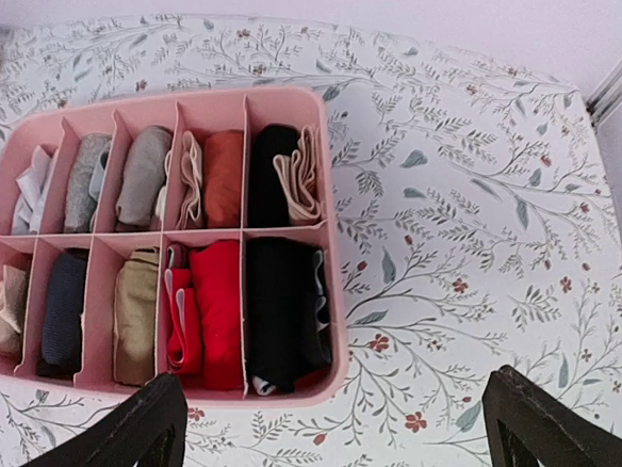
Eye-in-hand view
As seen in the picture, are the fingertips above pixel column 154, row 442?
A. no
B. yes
B. yes
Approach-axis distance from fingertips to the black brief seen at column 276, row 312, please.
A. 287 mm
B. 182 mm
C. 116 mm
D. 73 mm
C. 116 mm
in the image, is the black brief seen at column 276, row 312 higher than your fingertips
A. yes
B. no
A. yes
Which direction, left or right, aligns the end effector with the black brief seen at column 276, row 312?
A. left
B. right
A. left
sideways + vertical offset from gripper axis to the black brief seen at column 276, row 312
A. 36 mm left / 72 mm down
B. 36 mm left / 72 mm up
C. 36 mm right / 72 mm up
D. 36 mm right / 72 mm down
A. 36 mm left / 72 mm down
